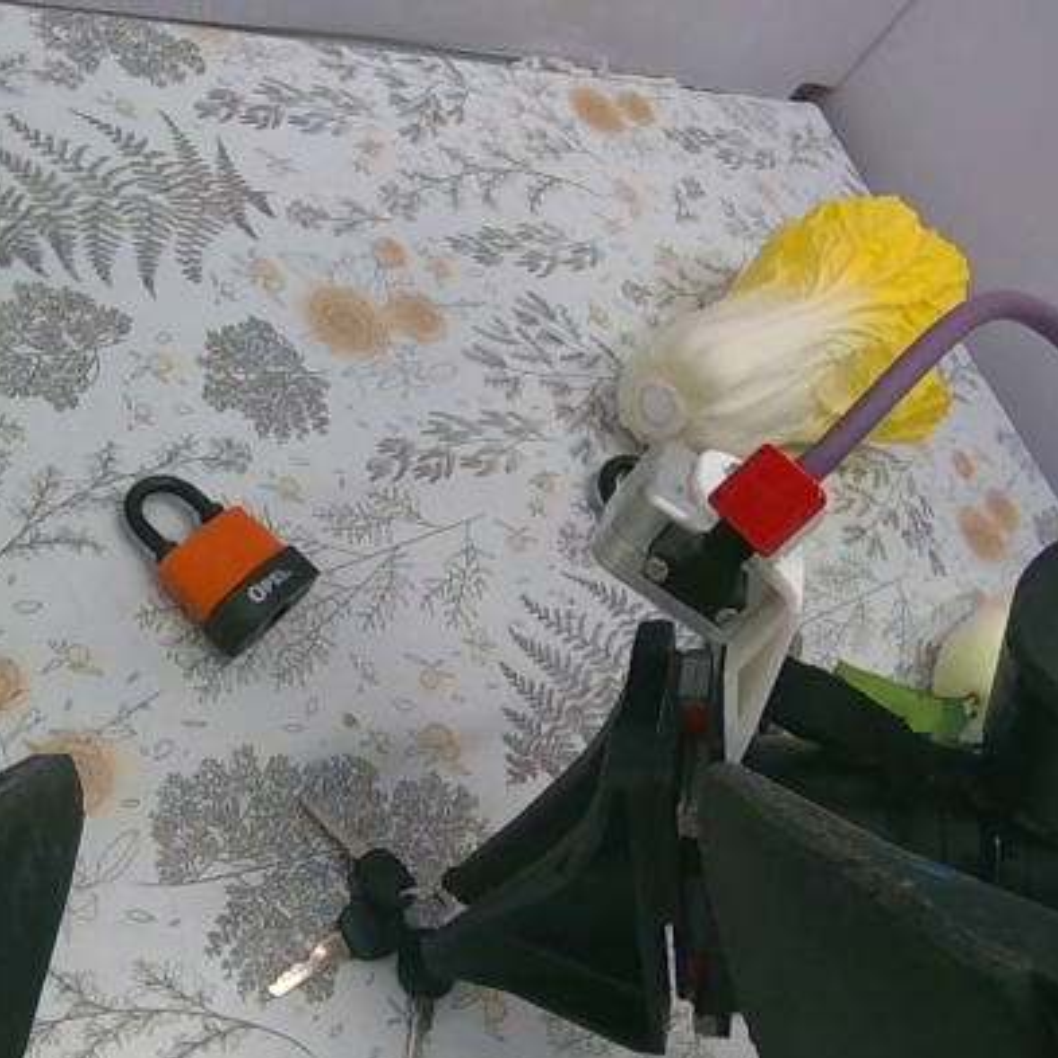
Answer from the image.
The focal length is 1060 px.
what sideways direction should the yellow cabbage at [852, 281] move in to be centred in the image horizontally? left
The orange OPEL padlock doesn't move. Which way, right or left, does the yellow cabbage need to travel in the image to reach it? left
In the picture, does the path from the yellow cabbage to the orange OPEL padlock go down or up? down
Is a gripper opening of 0.02 meters wide enough to fit around the orange OPEL padlock? True or false? false
